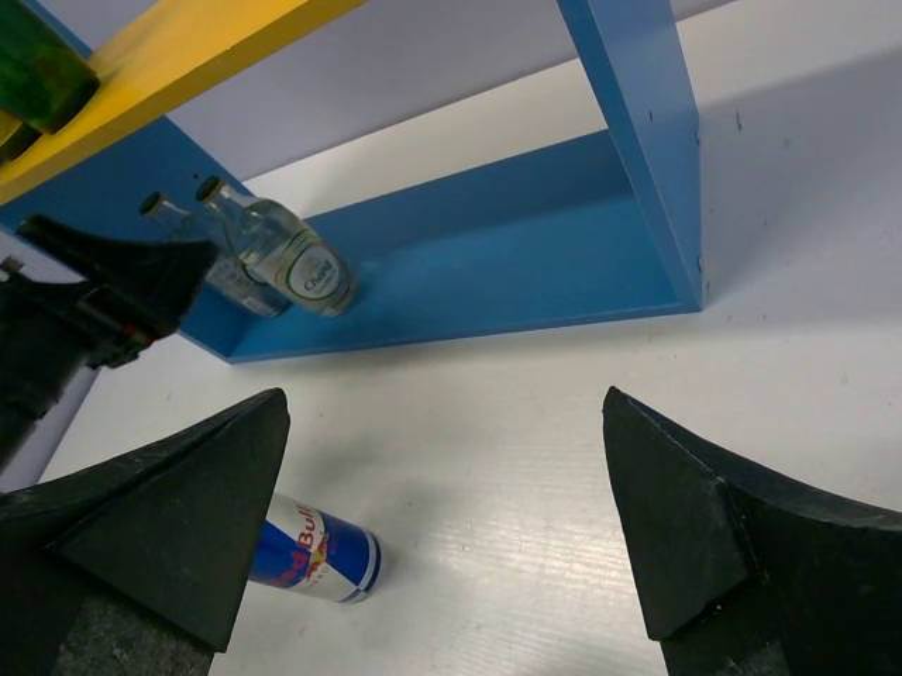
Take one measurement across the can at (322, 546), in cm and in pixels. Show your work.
True span ≈ 5.0 cm
Edge pixels: (308, 594), (332, 516)
Span in pixels = √((332 − 308)² + (594 − 516)²) = 82 px
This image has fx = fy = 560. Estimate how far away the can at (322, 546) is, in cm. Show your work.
Distance = focal length × true span ÷ span in pixels = 560 × 5.0 ÷ 82 = 34.1 cm
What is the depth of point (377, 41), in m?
0.64
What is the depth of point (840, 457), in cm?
28.6
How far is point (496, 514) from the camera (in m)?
0.37
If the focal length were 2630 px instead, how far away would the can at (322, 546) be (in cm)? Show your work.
Distance = focal length × true span ÷ span in pixels = 2630 × 5.0 ÷ 82 = 160.4 cm
